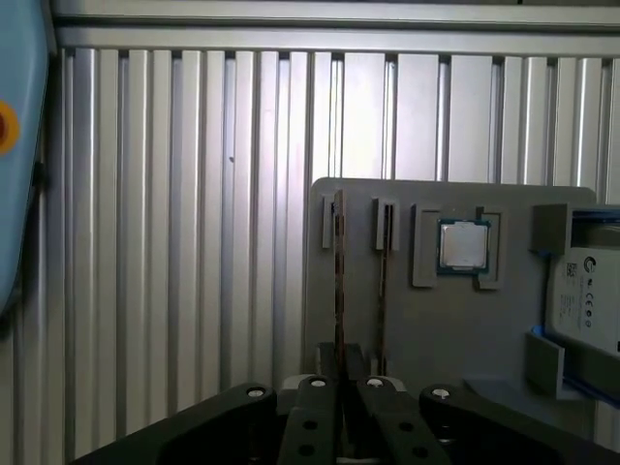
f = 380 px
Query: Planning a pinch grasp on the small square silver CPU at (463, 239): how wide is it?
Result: Roughly 3.3 centimeters.
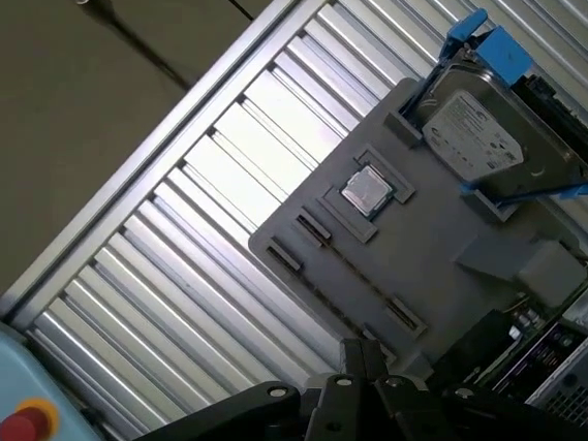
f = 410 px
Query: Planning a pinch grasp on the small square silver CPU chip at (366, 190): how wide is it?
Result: Roughly 3.5 centimeters.
